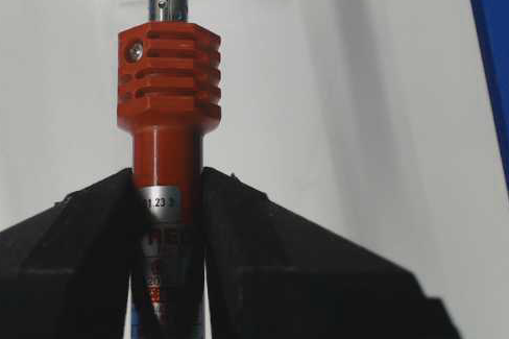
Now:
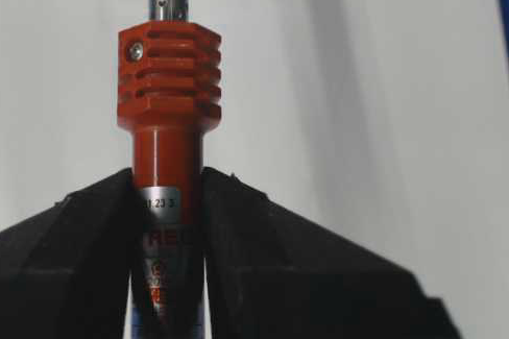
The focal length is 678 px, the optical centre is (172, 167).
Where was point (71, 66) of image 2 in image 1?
[81, 70]
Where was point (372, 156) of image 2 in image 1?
[360, 154]
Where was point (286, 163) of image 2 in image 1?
[280, 160]
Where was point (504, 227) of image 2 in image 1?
[483, 220]
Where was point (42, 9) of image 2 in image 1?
[54, 19]
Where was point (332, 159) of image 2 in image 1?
[322, 156]
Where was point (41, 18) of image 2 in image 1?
[53, 26]
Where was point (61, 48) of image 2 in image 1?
[71, 54]
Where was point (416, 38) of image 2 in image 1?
[399, 45]
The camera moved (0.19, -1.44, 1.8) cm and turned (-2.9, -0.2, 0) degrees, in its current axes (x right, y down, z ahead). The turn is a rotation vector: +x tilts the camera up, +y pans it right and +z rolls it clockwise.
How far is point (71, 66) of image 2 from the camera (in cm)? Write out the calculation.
In image 1: (81, 70)
Lens distortion: small
With the camera's turn undone = (81, 70) rotated by (2.9, 0.2, 0) degrees = (83, 35)
Disparity in y = 35 - 66 = -31 px
Pixels from centre = 35 - 167 = -132 px
Depth = (focal length * move down - pixels from centre * move ahead) / disparity = (678 * (-1.44) - (-132) * 1.8) / (-31) = (-976.32 - (-237.6)) / (-31) = -738.72 / (-31) = 23.8 cm
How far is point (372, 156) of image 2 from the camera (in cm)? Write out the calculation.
In image 1: (360, 154)
Lens distortion: small
With the camera's turn undone = (360, 154) rotated by (2.9, 0.2, 0) degrees = (363, 120)
Disparity in y = 120 - 156 = -36 px
Pixels from centre = 120 - 167 = -47 px
Depth = (focal length * move down - pixels from centre * move ahead) / disparity = (678 * (-1.44) - (-47) * 1.8) / (-36) = (-976.32 - (-84.6)) / (-36) = -891.72 / (-36) = 24.8 cm
